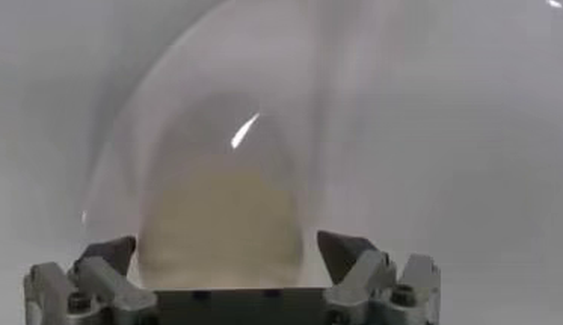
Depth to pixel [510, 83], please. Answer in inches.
Pixel [510, 83] is at a depth of 10 in.

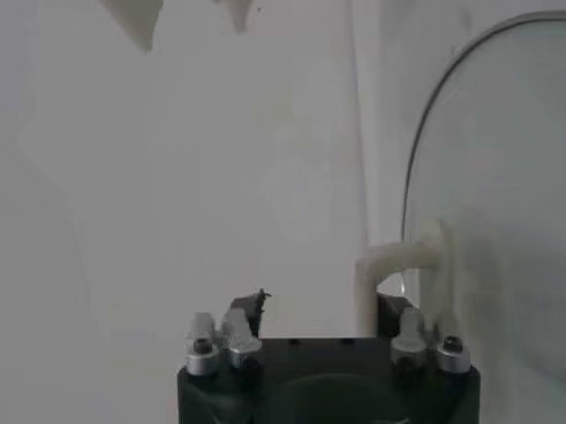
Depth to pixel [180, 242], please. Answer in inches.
Pixel [180, 242] is at a depth of 20 in.

